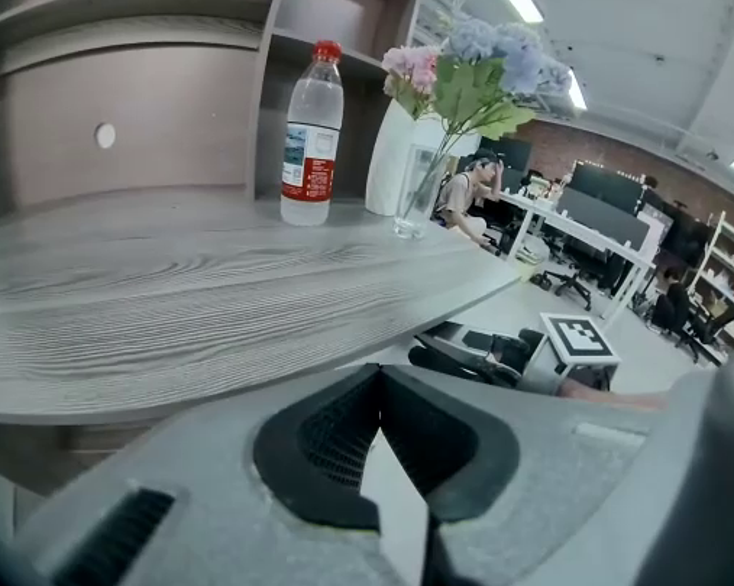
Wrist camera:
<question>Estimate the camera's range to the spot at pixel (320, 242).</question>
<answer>246 millimeters</answer>
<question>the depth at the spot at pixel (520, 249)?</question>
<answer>1924 millimeters</answer>
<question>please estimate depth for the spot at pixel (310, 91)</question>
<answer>173 millimeters</answer>
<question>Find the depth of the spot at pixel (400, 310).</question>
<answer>175 millimeters</answer>
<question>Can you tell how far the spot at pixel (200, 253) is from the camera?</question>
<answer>183 millimeters</answer>
